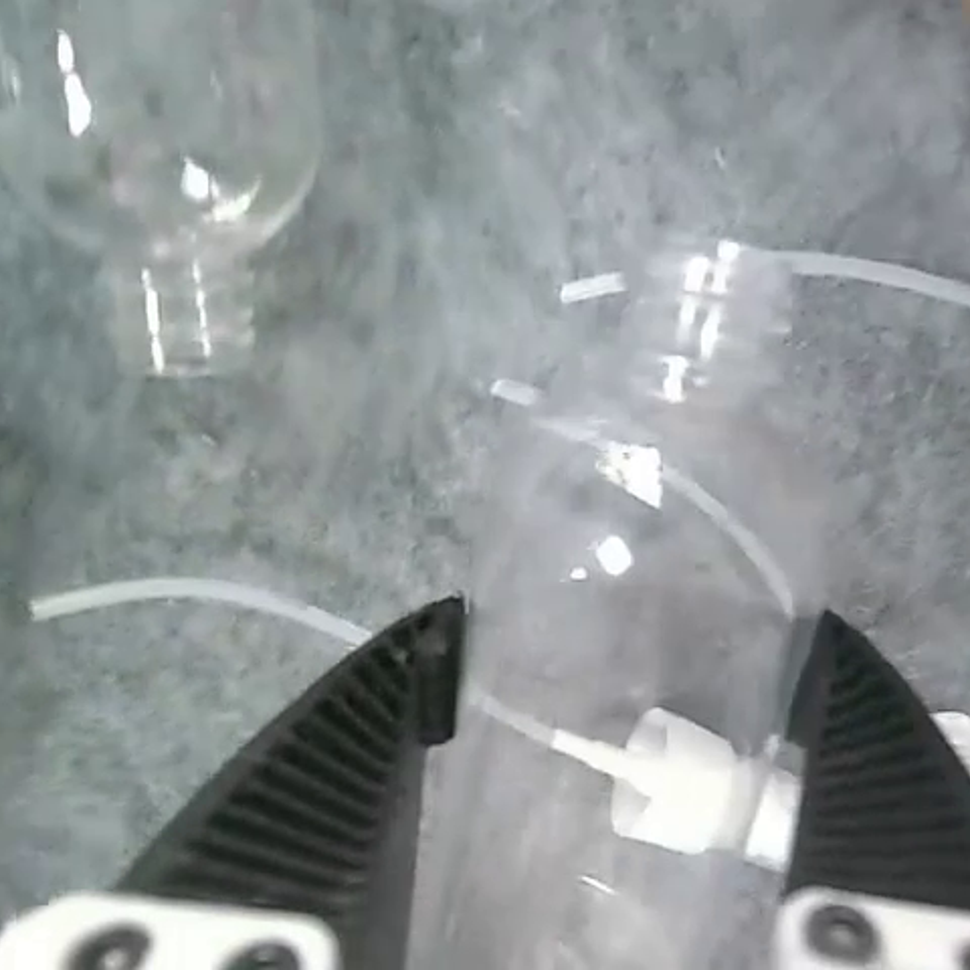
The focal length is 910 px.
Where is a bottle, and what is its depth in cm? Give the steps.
Position in the image: (150, 126)
Opposite edges: (13, 187), (310, 187)
Span in pixels = 310 − 13 = 297 px
True span ≈ 4.8 cm
Distance from the camera = focal length × true span / span in pixels = 910 × 4.8 / 297 = 14.7 cm
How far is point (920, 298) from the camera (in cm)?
16.0
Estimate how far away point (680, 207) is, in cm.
15.5
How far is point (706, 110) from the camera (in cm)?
15.1
